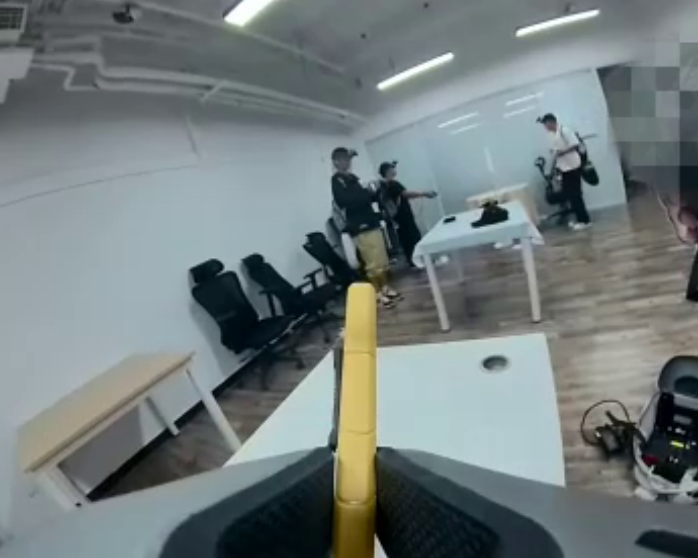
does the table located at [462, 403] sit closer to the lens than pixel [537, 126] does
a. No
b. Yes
b.
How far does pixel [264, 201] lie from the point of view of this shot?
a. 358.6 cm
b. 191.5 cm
a.
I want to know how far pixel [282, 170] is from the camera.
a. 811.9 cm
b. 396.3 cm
b.
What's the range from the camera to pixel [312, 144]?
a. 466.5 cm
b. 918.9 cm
a.
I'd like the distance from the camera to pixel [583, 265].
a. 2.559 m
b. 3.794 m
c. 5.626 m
a.
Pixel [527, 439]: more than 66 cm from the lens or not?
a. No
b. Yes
a.
